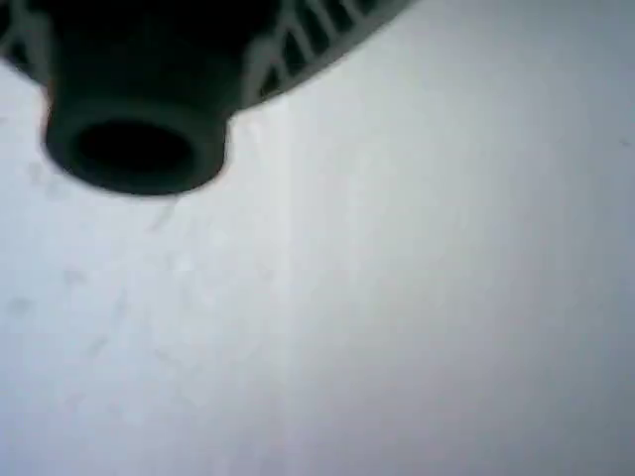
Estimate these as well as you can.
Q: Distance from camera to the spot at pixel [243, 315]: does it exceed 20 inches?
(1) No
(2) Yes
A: 1
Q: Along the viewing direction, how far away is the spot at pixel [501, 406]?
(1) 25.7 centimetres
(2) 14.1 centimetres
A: 1
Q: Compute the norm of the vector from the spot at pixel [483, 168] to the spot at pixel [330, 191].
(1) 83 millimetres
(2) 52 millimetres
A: 1
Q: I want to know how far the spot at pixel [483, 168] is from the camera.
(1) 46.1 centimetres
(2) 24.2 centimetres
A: 2
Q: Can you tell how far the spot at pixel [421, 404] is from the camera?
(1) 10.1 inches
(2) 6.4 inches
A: 1
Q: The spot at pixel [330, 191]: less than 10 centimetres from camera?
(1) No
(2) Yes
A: 1
